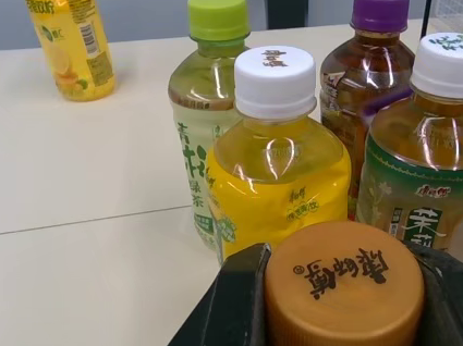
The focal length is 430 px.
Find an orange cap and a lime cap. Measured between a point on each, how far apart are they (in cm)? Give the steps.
Orange cap: at (344, 284), depth ≈ 7.5 cm
Lime cap: at (219, 17), depth ≈ 20.7 cm
Difference in the image plane ≈ 11.7 cm
Depth difference = 20.7 − 7.5 = 13.2 cm
Total distance = √(difference in the image plane² + depth difference²) = √(11.7² + 13.2²) = 17.6 cm
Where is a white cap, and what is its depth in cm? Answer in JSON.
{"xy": [453, 62], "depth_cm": 15.3}
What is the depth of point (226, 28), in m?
0.211
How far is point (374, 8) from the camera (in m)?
0.217
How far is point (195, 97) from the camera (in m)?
0.224
